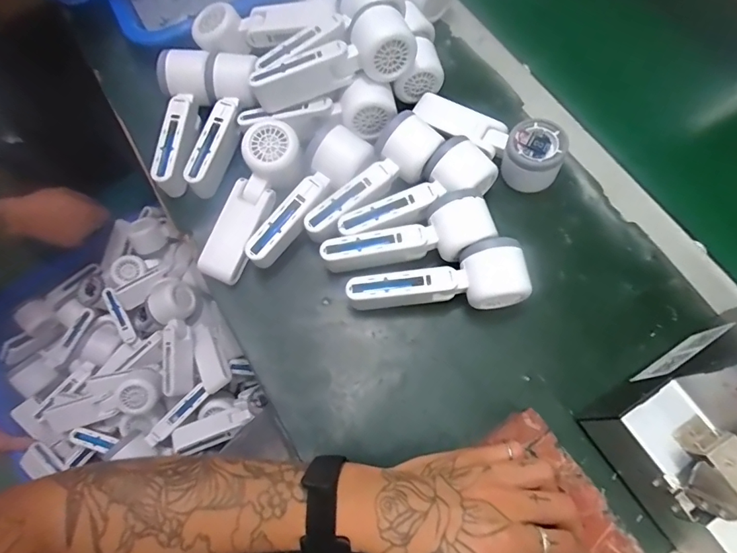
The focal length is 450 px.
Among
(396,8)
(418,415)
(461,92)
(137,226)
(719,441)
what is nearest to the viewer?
(719,441)

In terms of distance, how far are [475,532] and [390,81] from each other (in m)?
0.411

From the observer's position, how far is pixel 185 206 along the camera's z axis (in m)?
0.490

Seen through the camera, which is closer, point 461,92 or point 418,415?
point 418,415

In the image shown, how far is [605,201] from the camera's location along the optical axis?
0.466m

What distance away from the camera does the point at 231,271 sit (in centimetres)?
43.8

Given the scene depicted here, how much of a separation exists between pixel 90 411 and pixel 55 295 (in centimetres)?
25.6

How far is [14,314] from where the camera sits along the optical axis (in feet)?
2.579

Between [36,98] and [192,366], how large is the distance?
1.440ft

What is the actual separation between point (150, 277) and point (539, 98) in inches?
24.91

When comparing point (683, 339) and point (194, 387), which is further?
point (194, 387)

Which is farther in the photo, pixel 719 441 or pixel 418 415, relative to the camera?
pixel 418 415

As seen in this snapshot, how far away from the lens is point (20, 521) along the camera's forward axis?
0.961 ft

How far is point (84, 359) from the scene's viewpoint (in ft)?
2.413

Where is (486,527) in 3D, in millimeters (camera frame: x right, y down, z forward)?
(76, 161, 287)

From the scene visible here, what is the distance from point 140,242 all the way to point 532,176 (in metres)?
0.623

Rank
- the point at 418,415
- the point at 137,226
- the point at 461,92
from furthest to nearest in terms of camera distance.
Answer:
1. the point at 137,226
2. the point at 461,92
3. the point at 418,415

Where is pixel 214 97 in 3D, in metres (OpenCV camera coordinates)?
(-0.166, -0.193, 0.484)

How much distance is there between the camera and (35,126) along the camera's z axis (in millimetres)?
660

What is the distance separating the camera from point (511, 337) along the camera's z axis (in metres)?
0.430

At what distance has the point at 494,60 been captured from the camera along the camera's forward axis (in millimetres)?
540

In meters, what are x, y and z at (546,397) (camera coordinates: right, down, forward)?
(0.162, 0.110, 0.408)

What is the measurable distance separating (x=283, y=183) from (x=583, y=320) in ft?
1.070
